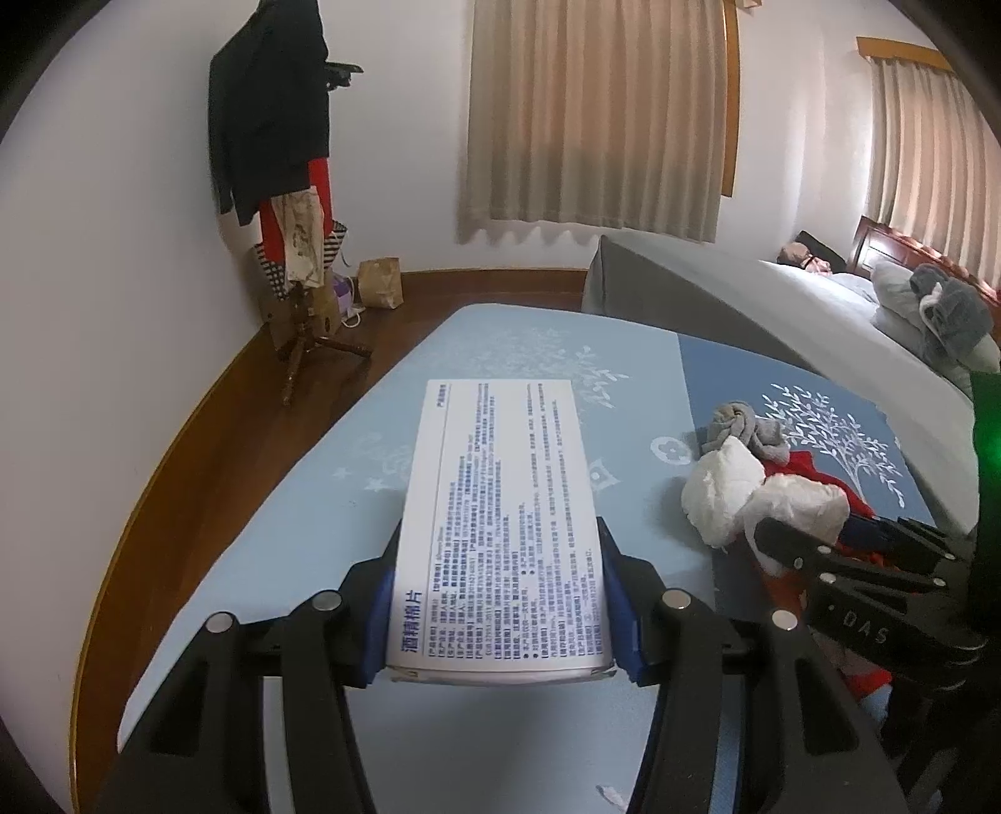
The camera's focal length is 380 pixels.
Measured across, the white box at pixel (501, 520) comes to 54mm.
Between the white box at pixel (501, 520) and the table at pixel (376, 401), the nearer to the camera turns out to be the white box.
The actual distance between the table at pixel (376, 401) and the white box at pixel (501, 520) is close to 225mm.
